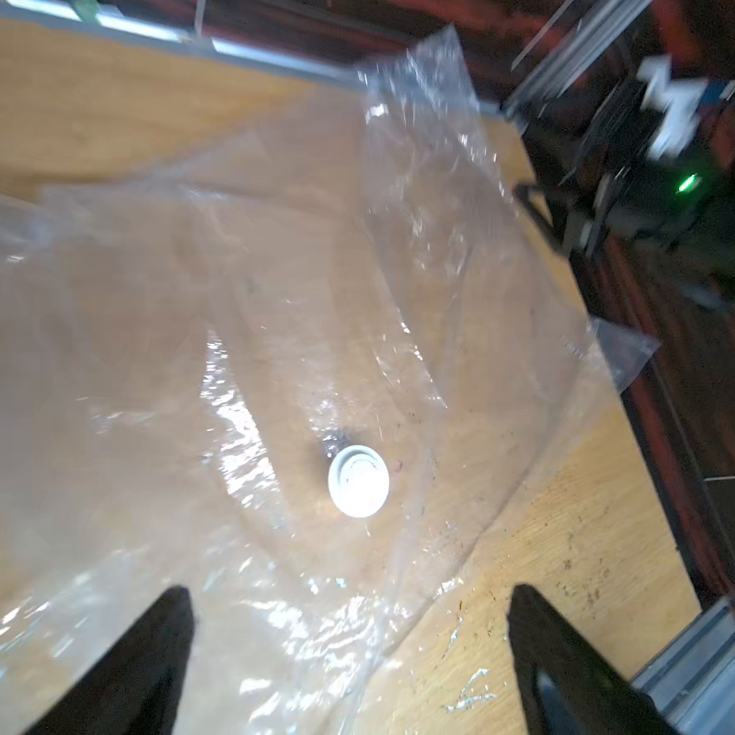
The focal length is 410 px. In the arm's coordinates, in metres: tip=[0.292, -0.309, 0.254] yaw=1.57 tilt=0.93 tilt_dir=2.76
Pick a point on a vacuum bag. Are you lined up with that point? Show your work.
Vacuum bag: at (153, 305)
Spot straight below the gripper: (186, 559)
Offset right in the picture ≈ -0.049 m
Offset up in the picture ≈ 0.179 m
Picture right, in the arm's axes = (cos(yaw), sin(yaw)) = (cos(1.57), sin(1.57)) = (0.001, 1.000)
Picture up, in the arm's axes = (-sin(yaw), cos(yaw)) = (-1.000, 0.001)
Move = offset right × picture right + offset up × picture up = -0.049 × (0.001, 1.000) + 0.179 × (-1.000, 0.001) = (-0.179, -0.049) m
Goal = tip + move = (0.292, -0.309) + (-0.179, -0.049) = (0.113, -0.358) m
Distance to move = √((-0.179)² + (-0.049)²) = 0.186 m
Lined up (within 0.02 m)? 0.186 ≥ 0.02, so no
